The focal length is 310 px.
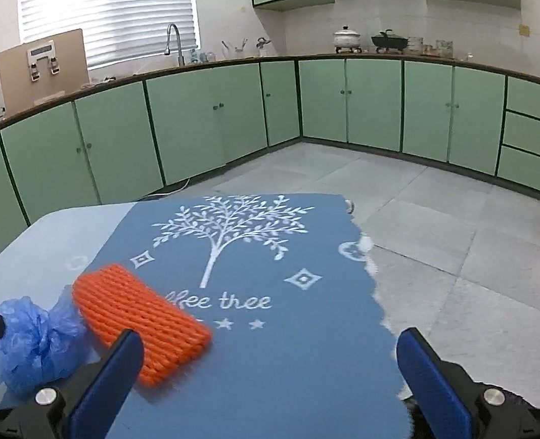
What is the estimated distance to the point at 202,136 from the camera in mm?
1961

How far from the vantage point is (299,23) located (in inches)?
106.36

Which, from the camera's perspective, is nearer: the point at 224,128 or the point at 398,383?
the point at 398,383

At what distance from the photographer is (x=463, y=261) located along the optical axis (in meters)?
1.041

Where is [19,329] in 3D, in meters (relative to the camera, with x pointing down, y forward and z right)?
(0.083, 0.176, -0.202)

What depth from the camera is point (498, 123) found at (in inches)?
58.55

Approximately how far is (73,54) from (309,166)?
1718 mm

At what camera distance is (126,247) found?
372mm

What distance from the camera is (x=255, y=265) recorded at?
1.034ft

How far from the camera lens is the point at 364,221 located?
1380mm

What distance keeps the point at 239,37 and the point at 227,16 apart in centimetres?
24.2

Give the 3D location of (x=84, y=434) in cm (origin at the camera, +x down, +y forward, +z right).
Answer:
(5.5, 5.6, -5.0)

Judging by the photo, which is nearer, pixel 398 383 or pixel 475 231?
pixel 398 383

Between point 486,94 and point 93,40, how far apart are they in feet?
8.596

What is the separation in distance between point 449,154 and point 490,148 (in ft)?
1.011

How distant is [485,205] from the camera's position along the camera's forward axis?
1.416 meters

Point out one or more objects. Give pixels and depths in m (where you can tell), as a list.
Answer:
- black bin (424, 433)
- orange ribbed roll (141, 320): 0.217 m
- blue tabletop (280, 411): 0.172 m
- crumpled blue plastic bag (30, 346): 0.172 m

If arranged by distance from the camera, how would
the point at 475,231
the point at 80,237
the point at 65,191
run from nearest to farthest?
the point at 80,237, the point at 475,231, the point at 65,191
